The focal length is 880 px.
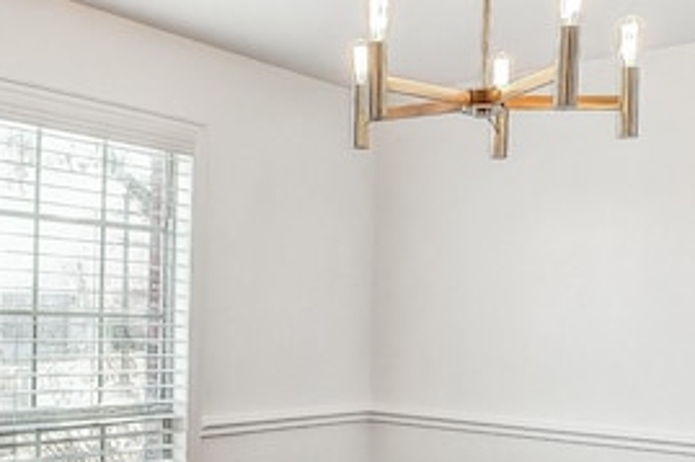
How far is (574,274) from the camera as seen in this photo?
3.77 meters

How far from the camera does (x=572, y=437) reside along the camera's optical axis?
368cm

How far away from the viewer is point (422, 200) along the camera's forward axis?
436 cm

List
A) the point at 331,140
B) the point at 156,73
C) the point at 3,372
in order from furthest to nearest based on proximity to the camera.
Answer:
1. the point at 331,140
2. the point at 156,73
3. the point at 3,372

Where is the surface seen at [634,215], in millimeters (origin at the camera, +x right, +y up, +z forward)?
(1197, 61, 3617)

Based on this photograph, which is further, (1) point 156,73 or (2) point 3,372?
(1) point 156,73

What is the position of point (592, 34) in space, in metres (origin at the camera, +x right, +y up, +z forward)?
(0.97, 0.77, 3.48)

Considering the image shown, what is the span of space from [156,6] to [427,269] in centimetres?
180

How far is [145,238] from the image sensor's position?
138 inches

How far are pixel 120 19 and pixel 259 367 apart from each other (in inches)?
62.0

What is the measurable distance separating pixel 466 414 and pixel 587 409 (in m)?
0.62

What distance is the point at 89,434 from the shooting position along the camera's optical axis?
10.7 ft

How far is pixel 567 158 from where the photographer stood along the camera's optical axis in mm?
3840

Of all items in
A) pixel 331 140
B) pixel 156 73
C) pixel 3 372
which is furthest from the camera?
pixel 331 140

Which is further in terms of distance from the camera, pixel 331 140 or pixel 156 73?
pixel 331 140

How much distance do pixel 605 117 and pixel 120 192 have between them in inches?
79.6

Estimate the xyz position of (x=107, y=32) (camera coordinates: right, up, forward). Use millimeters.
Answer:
(-906, 748, 3409)

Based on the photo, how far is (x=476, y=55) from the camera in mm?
3857

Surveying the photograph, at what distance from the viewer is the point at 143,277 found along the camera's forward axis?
349 centimetres

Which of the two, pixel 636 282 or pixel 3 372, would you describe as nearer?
pixel 3 372

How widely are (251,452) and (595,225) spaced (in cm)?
180

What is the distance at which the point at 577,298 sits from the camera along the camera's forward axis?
3751mm

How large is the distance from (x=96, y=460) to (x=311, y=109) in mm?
1884
